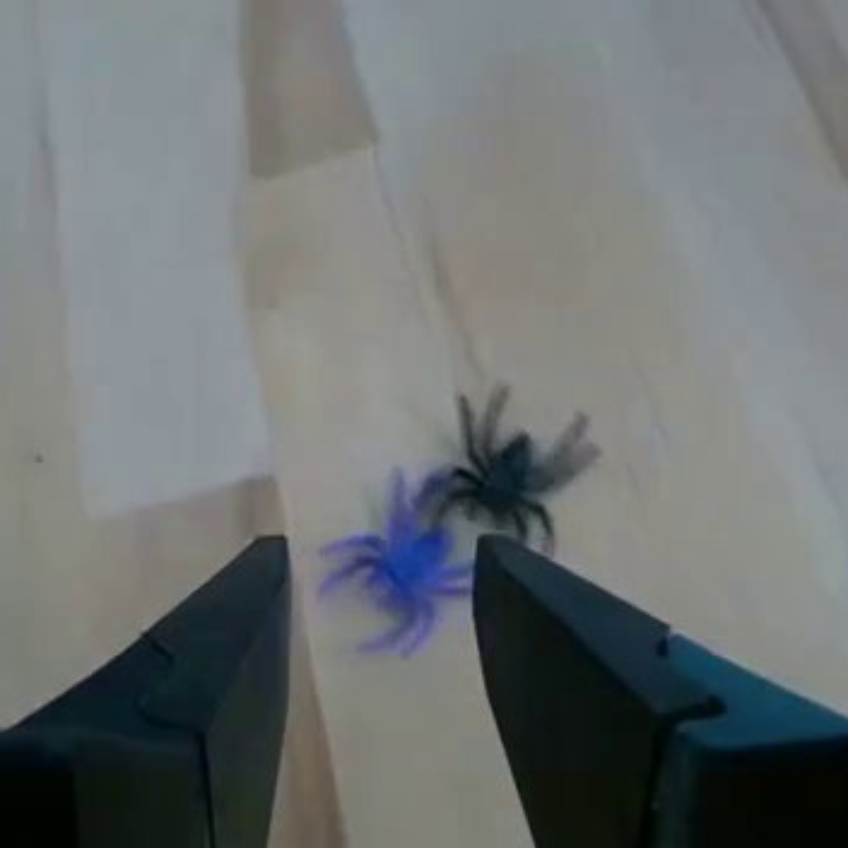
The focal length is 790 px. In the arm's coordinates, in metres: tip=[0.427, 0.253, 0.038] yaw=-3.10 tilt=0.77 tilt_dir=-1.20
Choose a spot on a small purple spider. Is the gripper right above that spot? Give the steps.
Small purple spider: pixel (403, 567)
Going straight down, the gripper lands at: (439, 606)
Gap right in the image ≈ -0.006 m
Gap up in the image ≈ 0.007 m
Image right, in the arm's axes = (cos(yaw), sin(yaw)) = (cos(-3.10), sin(-3.10)) = (-0.999, -0.042)
Image up, in the arm's axes = (-sin(yaw), cos(yaw)) = (0.042, -0.999)
Move = gap right * image right + gap up * image up = -0.006 * (-0.999, -0.042) + 0.007 * (0.042, -0.999) = (0.006, -0.007) m
Target = tip + move = (0.427, 0.253) + (0.006, -0.007) = (0.433, 0.246) m
Length of the move = sqrt(0.006^2 + (-0.007)^2) = 0.009 m
Lined up (within 0.02 m)? 0.009 < 0.02, so yes
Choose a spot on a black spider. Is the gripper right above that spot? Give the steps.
Black spider: pixel (509, 478)
Going straight down, the gripper lands at: (439, 606)
Gap right in the image ≈ 0.015 m
Gap up in the image ≈ 0.022 m
Image right, in the arm's axes = (cos(yaw), sin(yaw)) = (cos(-3.10), sin(-3.10)) = (-0.999, -0.042)
Image up, in the arm's axes = (-sin(yaw), cos(yaw)) = (0.042, -0.999)
Move = gap right * image right + gap up * image up = 0.015 * (-0.999, -0.042) + 0.022 * (0.042, -0.999) = (-0.014, -0.023) m
Target = tip + move = (0.427, 0.253) + (-0.014, -0.023) = (0.413, 0.230) m
Length of the move = sqrt((-0.014)^2 + (-0.023)^2) = 0.027 m
Lined up (within 0.02 m)? 0.027 >= 0.02, so no
